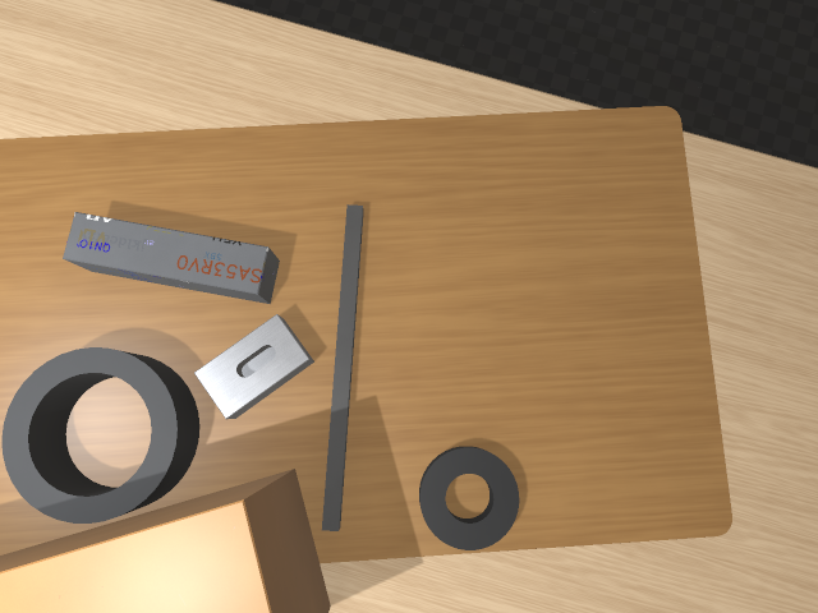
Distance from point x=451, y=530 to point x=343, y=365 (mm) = 131
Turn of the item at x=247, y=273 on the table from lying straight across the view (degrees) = 10
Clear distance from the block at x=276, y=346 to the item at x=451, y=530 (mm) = 108
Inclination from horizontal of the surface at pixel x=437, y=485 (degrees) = 0
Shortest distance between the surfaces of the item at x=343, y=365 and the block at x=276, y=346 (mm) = 16
